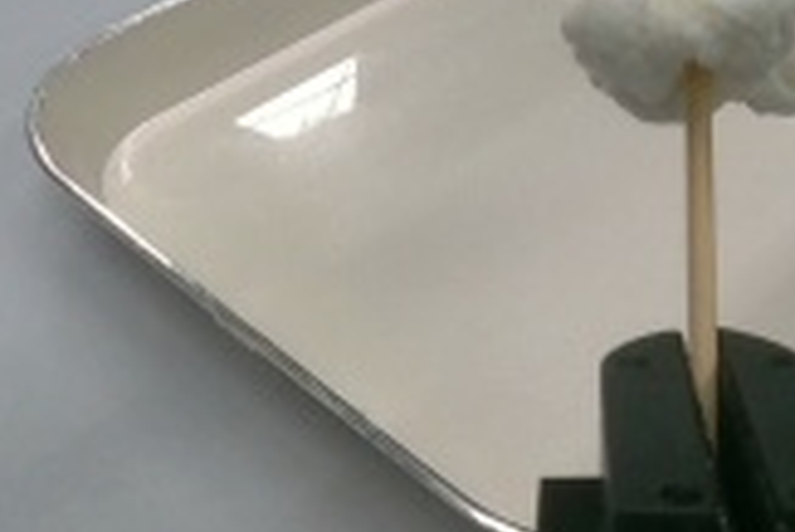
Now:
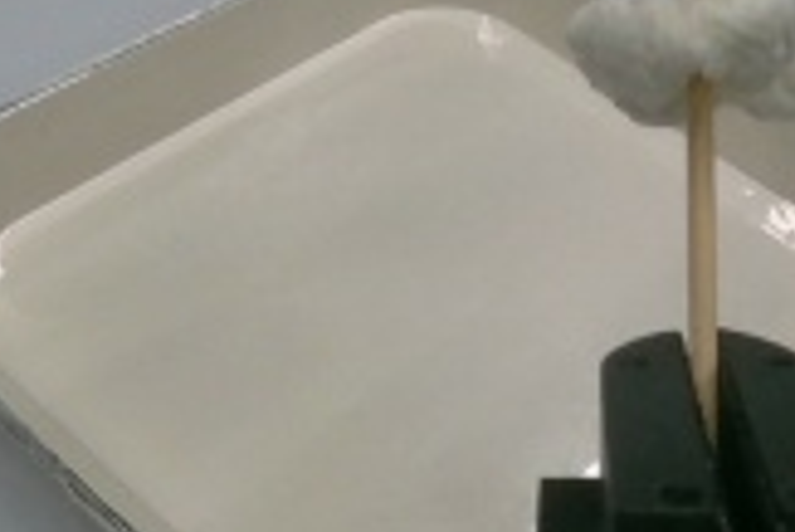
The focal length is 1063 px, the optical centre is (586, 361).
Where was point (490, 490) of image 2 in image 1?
[583, 340]
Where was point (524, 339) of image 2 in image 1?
[608, 217]
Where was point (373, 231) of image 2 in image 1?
[465, 130]
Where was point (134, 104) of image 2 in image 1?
[248, 22]
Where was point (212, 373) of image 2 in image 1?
[327, 244]
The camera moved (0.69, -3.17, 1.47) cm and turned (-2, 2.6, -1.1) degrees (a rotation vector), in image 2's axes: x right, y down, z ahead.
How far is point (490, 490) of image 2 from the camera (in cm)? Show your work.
In image 1: (583, 340)
Lens distortion: small
Without the rotation = (583, 340) rotated by (2, -2.6, 1.1) degrees = (535, 302)
Parallax in y = 302 - 490 = -188 px
Pixels from centre = 302 - 361 = -59 px
Depth = (focal length × move down - pixels from centre × move ahead) / parallax = (1063 × (-3.17) - (-59) × 1.47) / (-188) = (-3369.71 - (-86.73)) / (-188) = -3282.98 / (-188) = 17.5 cm
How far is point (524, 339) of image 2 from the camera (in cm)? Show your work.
In image 1: (608, 217)
Lens distortion: small
Without the rotation = (608, 217) rotated by (2, -2.6, 1.1) degrees = (563, 179)
Parallax in y = 179 - 339 = -160 px
Pixels from centre = 179 - 361 = -182 px
Depth = (focal length × move down - pixels from centre × move ahead) / parallax = (1063 × (-3.17) - (-182) × 1.47) / (-160) = (-3369.71 - (-267.54)) / (-160) = -3102.17 / (-160) = 19.4 cm
